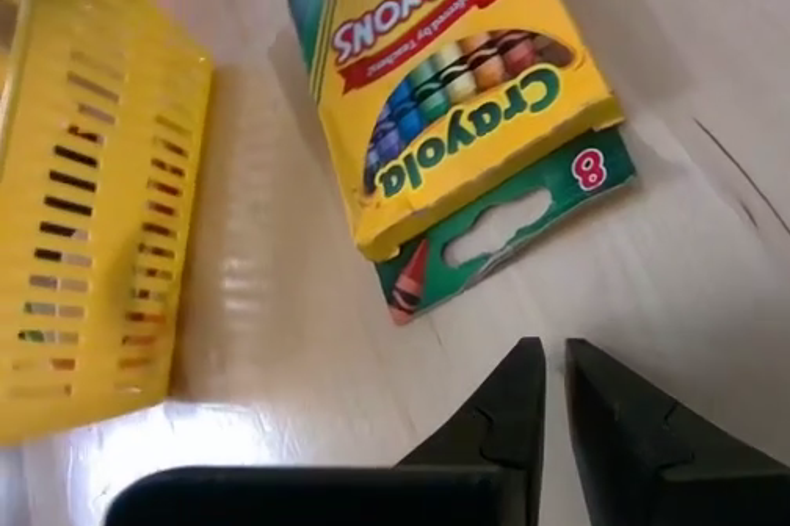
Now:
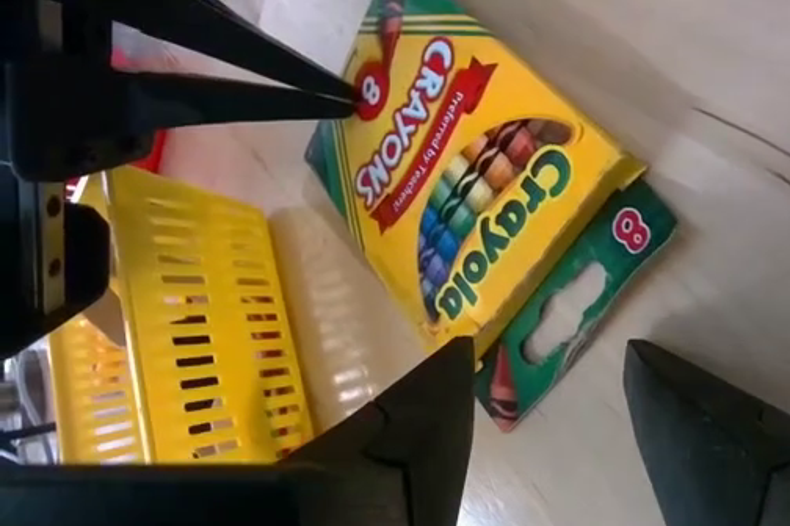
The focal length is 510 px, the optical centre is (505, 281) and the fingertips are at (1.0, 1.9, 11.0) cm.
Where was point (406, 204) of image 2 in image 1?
[382, 72]
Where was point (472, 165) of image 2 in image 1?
[465, 57]
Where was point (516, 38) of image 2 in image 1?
out of view
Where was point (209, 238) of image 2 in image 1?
[140, 58]
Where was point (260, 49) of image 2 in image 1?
out of view
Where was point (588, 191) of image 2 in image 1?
[567, 116]
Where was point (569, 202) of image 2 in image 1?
[546, 121]
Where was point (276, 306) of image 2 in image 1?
[189, 162]
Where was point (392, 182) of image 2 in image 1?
[375, 46]
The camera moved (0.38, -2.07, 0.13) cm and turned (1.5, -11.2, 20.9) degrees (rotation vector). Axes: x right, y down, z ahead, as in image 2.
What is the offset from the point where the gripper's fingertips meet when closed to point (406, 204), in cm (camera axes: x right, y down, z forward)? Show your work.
Same point in image 1: (382, 72)
Lens distortion: small
Without the rotation = (382, 72) rotated by (-1.5, 11.2, -20.9) degrees = (422, 132)
Disparity in y = 132 - 204 = -72 px
Pixels from centre = 132 - 281 = -149 px
Depth = (focal length * move down - pixels from centre * move ahead) / disparity = (510 * (-2.07) - (-149) * 0.13) / (-72) = (-1055.7 - (-19.37)) / (-72) = -1036.33 / (-72) = 14.4 cm
Right of the camera = (x - centre x) * depth / focal length = (406 - 505) * 14.4 / 510 = -2.8 cm
Down from the camera = (y - centre y) * depth / focal length = (204 - 281) * 14.4 / 510 = -2.2 cm
From the fingertips = (right, down, depth) - fingertips = (-2.8, -2.2, 14.4) - (1.0, 1.9, 11.0) = (-3.8, -4.1, 3.4) cm
If I closed now, would that point be between the fingertips? no
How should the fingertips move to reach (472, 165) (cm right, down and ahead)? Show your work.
Same point in image 1: (465, 57)
Lens distortion: small
Without the rotation = (465, 57) rotated by (-1.5, 11.2, -20.9) degrees = (489, 85)
Disparity in y = 85 - 165 = -80 px
Pixels from centre = 85 - 281 = -196 px
Depth = (focal length * move down - pixels from centre * move ahead) / disparity = (510 * (-2.07) - (-196) * 0.13) / (-80) = (-1055.7 - (-25.48)) / (-80) = -1030.22 / (-80) = 12.9 cm
Right of the camera = (x - centre x) * depth / focal length = (472 - 505) * 12.9 / 510 = -0.8 cm
Down from the camera = (y - centre y) * depth / focal length = (165 - 281) * 12.9 / 510 = -2.9 cm
From the fingertips = (right, down, depth) - fingertips = (-0.8, -2.9, 12.9) - (1.0, 1.9, 11.0) = (-1.8, -4.8, 1.9) cm
If I closed now, would that point be between the fingertips? no
